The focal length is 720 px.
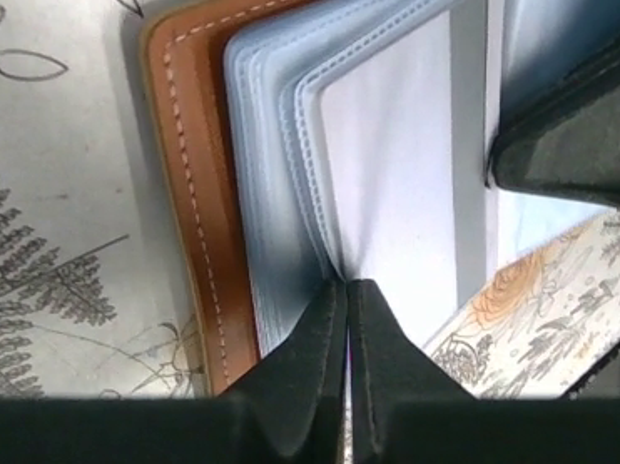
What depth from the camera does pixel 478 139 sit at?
0.541ft

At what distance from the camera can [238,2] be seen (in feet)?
0.376

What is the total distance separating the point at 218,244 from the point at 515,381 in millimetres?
179

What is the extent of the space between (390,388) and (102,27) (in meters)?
0.064

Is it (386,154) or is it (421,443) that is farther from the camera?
(386,154)

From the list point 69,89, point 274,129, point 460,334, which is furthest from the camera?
point 460,334

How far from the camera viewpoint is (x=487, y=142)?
0.550 ft

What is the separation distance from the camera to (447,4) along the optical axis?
0.139 m

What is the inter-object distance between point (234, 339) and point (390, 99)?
0.058m

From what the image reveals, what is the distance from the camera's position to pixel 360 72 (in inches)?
5.10

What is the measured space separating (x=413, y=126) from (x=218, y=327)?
0.057 metres

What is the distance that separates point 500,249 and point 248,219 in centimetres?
8.6

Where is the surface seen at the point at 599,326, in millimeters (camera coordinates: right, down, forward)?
(130, 42, 315)

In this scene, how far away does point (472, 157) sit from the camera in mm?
166

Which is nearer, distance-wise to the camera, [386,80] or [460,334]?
[386,80]

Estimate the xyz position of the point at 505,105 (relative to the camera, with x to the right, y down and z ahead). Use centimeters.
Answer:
(4.7, -3.0, 16.8)

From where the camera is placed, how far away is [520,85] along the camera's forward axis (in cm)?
16.8

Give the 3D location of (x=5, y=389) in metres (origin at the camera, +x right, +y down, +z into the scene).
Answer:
(-0.050, 0.026, 0.123)

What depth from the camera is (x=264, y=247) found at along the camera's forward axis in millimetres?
138

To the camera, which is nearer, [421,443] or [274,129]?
[421,443]

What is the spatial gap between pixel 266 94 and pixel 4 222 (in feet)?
0.148

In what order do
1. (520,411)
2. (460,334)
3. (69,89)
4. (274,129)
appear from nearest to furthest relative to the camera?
1. (520,411)
2. (69,89)
3. (274,129)
4. (460,334)

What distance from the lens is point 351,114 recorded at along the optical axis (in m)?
0.133
